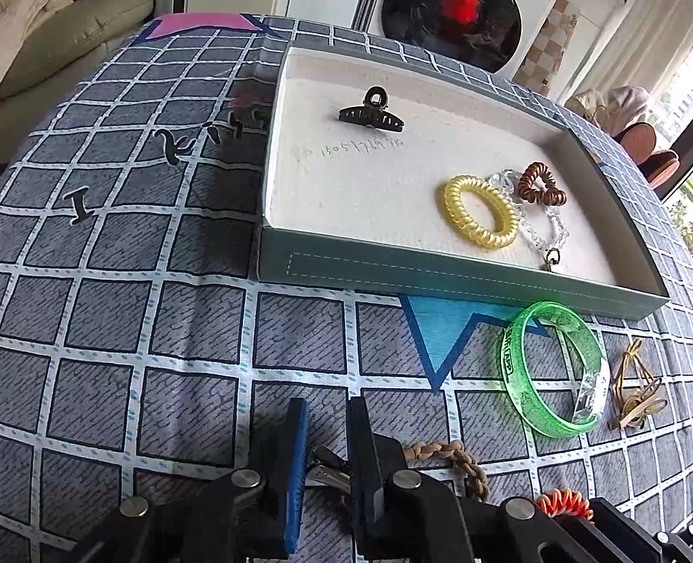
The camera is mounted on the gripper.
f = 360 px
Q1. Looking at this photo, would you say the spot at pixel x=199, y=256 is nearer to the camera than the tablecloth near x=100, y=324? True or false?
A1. False

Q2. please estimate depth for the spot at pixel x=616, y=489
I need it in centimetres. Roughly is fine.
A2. About 14 centimetres.

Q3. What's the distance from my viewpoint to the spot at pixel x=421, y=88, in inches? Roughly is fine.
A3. The spot at pixel x=421, y=88 sits about 11 inches away.

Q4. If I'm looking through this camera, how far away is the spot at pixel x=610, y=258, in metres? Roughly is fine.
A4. Looks like 0.25 metres.

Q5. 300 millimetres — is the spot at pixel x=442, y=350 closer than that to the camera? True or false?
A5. True

